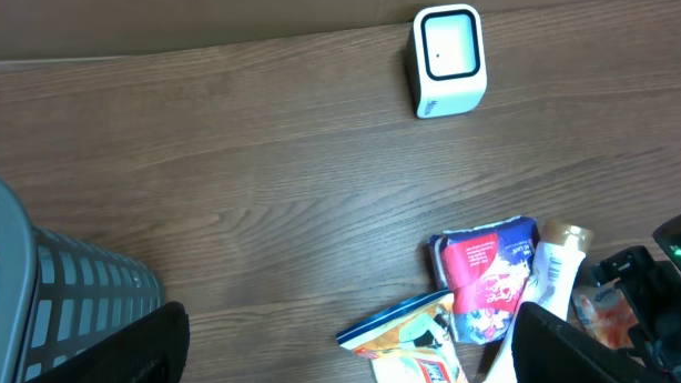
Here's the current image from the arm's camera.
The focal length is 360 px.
From where the picture was taken, the basket at pixel column 70, row 300 is about 0.246 metres away.
From where the picture was taken, the spot at pixel column 138, row 102 is about 0.518 metres away.
From where the picture was taken, the spot at pixel column 595, row 62 is about 0.553 metres away.
